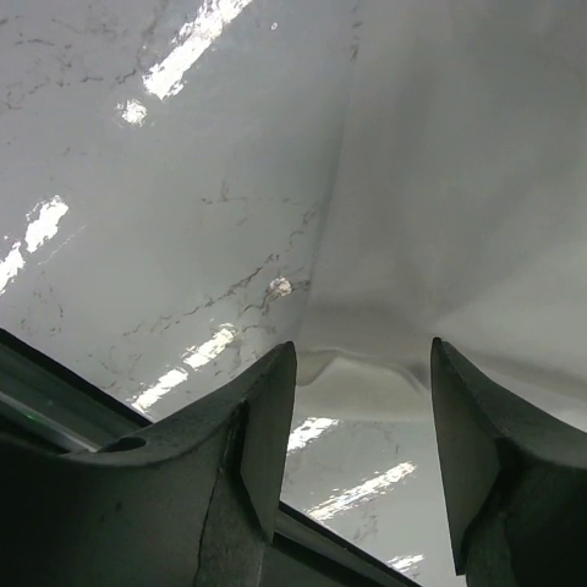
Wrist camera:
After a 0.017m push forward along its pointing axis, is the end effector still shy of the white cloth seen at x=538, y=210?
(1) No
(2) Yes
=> 2
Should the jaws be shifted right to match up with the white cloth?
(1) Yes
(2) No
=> 1
